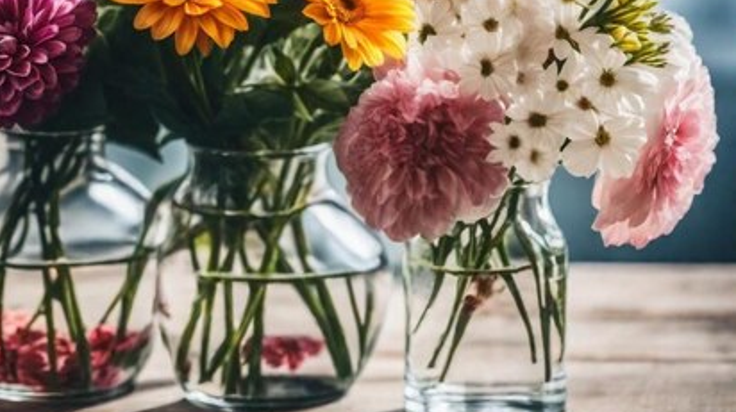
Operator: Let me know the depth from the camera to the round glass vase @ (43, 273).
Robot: 124 cm
